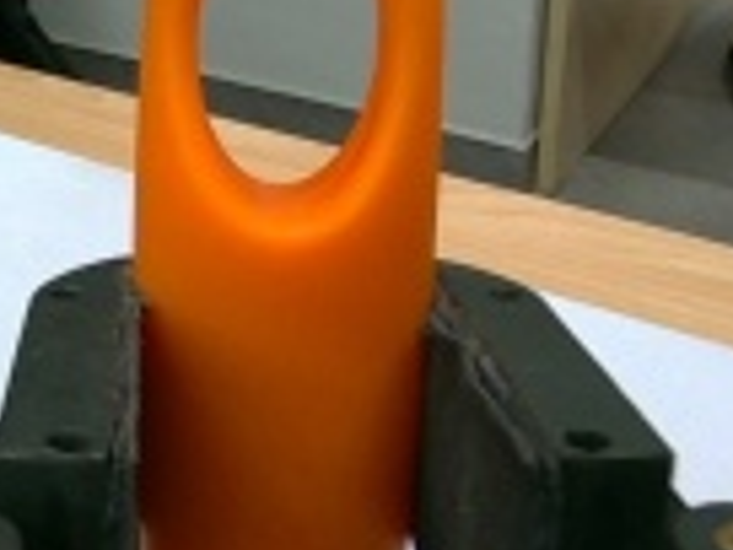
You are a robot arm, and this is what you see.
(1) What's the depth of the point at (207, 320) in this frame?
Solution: 9.0cm
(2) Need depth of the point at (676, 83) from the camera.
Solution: 194.2cm
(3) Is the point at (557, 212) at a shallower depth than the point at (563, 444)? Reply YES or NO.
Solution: NO
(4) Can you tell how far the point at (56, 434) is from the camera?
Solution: 7.3cm
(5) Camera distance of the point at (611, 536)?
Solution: 7.7cm
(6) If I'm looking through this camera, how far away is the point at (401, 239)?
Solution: 9.1cm
